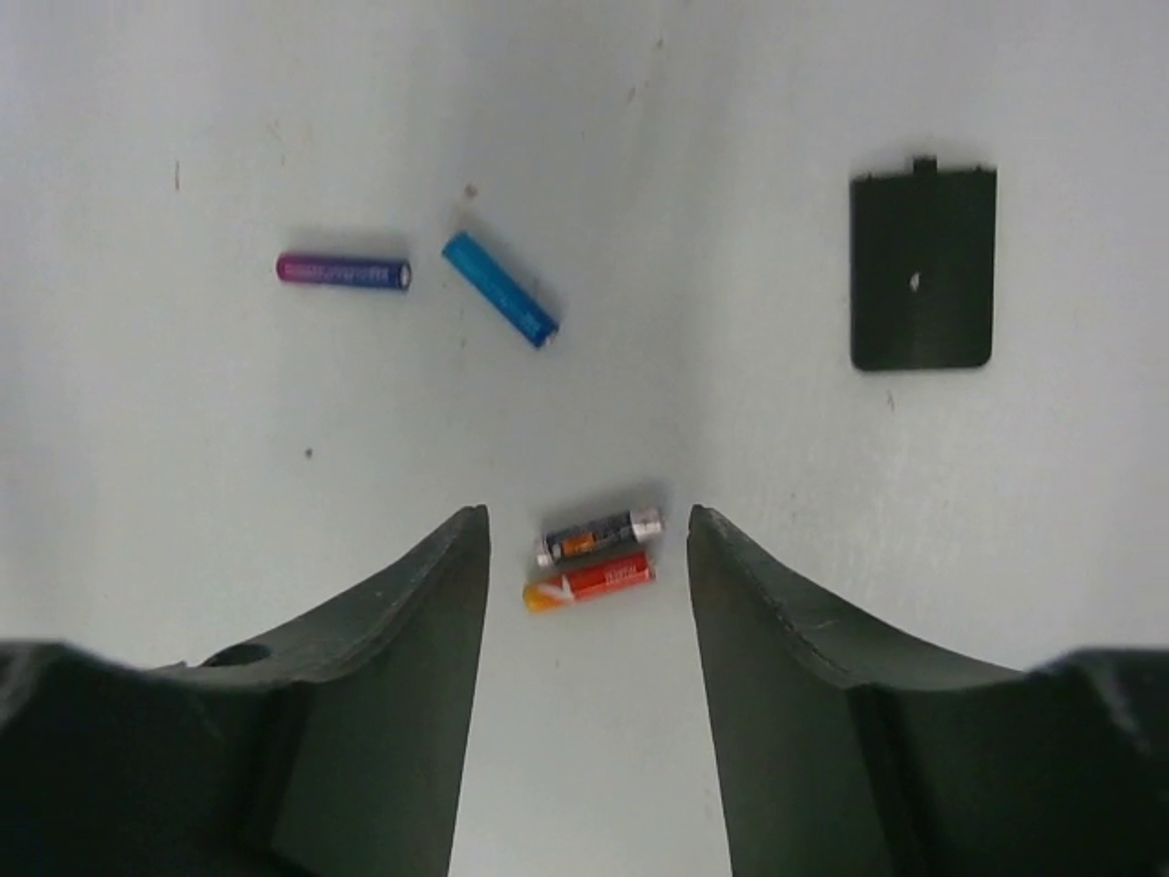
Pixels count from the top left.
Compute the depth of the blue battery at [501, 289] in camera coordinates. Measure in metres. Format: JSON
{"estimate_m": 0.218}
The flat black battery cover at [923, 267] and the purple battery at [344, 271]: distance? Measure in metres. Format: JSON
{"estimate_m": 0.174}
Measure the flat black battery cover at [923, 267] for me, longest side. Measure in metres. Format: JSON
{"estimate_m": 0.059}
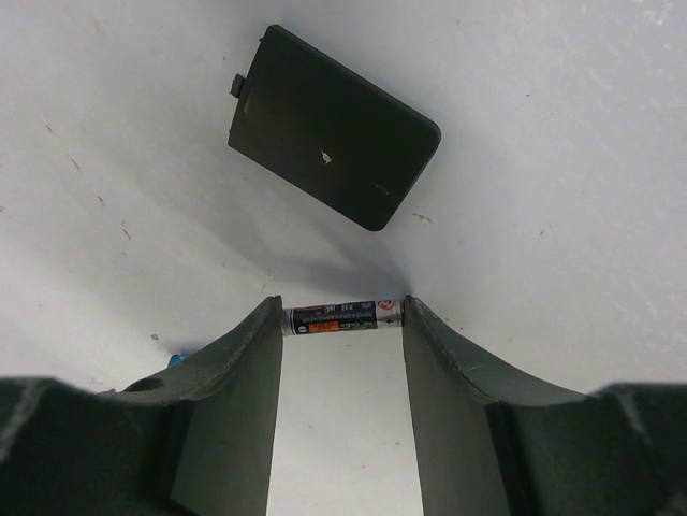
Compute the depth of the thin dark battery at [341, 317] in camera coordinates. Measure in metres. Format: JSON
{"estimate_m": 0.146}
The flat black rectangular plastic cover at [333, 127] and the thin dark battery at [341, 317]: distance? Measure in metres. Format: JSON
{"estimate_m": 0.064}
Measure the flat black rectangular plastic cover at [333, 127] for me, longest side. Measure in metres. Format: JSON
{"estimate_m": 0.060}
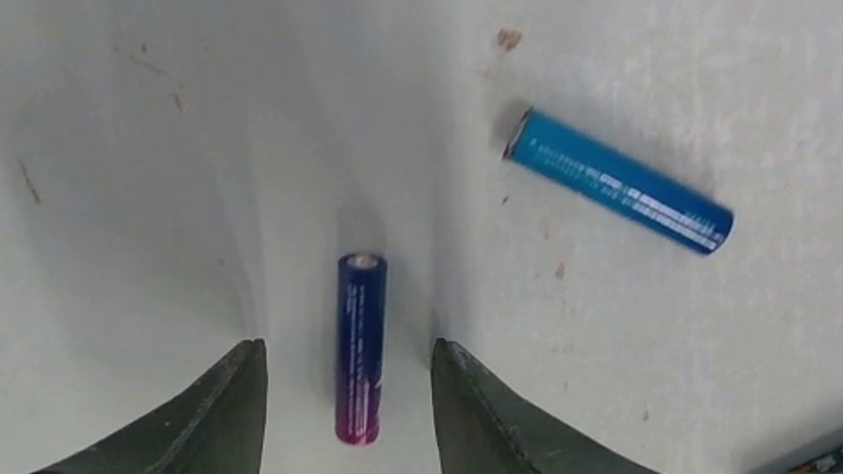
Compute the depth of the lighter blue battery at [620, 185] in camera coordinates. Measure in metres. Format: JSON
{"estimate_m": 0.124}
Measure the lighter blue battery at [620, 185] for me, longest side. Measure in metres. Format: JSON
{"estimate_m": 0.043}
